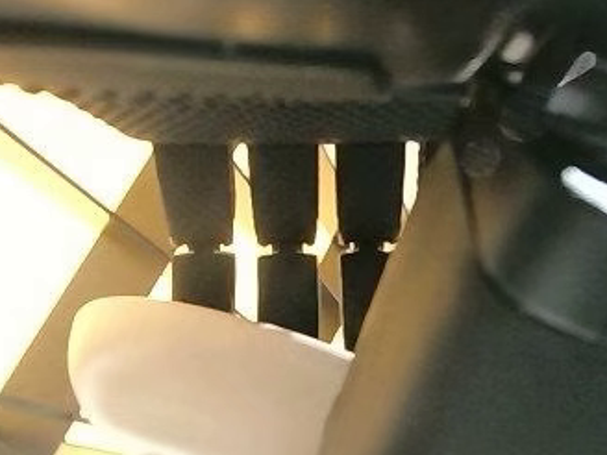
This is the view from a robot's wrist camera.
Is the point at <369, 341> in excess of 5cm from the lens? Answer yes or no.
Yes

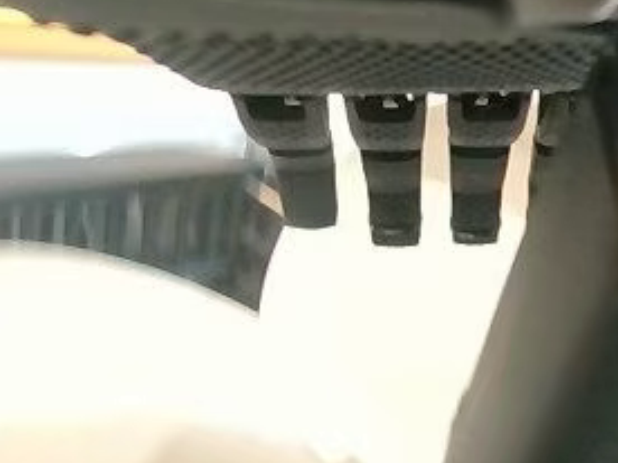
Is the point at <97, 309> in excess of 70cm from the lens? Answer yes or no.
No

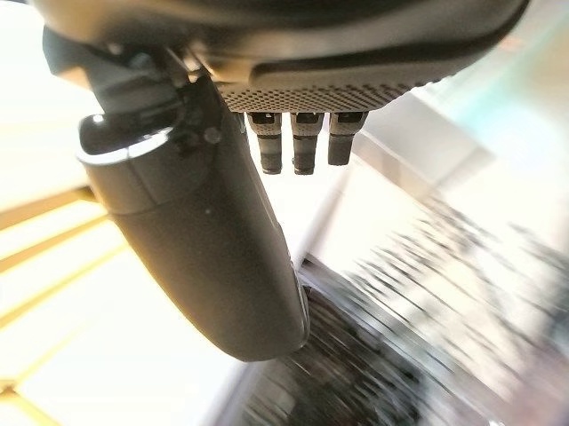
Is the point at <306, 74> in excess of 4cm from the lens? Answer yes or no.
Yes

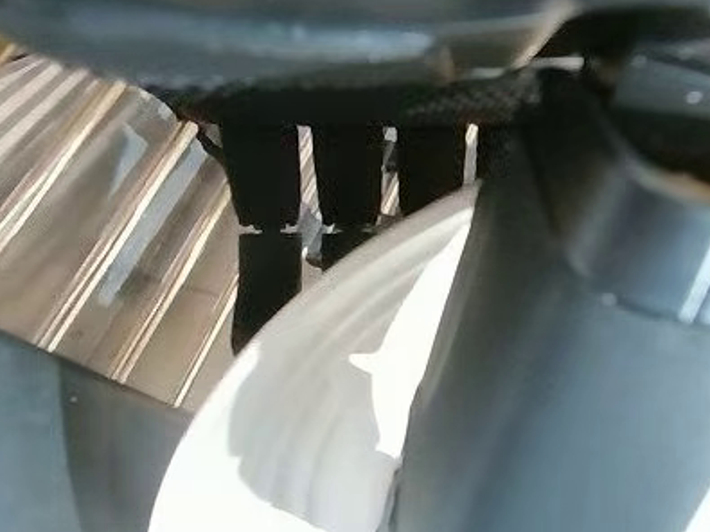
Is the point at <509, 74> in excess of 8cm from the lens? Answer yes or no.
No

